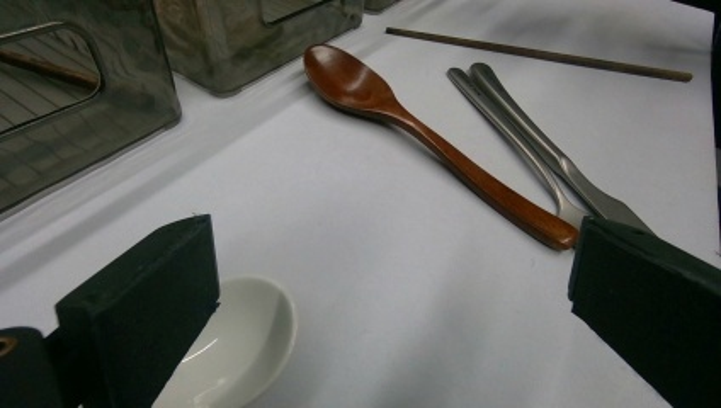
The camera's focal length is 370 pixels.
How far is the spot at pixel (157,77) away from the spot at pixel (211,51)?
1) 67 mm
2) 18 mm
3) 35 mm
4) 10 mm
3) 35 mm

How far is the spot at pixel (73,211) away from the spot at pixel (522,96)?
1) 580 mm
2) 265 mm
2) 265 mm

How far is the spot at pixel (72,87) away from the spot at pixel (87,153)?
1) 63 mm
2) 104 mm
1) 63 mm

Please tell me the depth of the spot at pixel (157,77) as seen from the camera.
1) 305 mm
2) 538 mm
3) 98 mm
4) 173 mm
4) 173 mm

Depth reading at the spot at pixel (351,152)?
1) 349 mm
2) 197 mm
2) 197 mm

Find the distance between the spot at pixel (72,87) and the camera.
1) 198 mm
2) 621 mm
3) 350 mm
1) 198 mm

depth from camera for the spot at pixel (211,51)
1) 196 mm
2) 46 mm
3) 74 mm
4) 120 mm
1) 196 mm

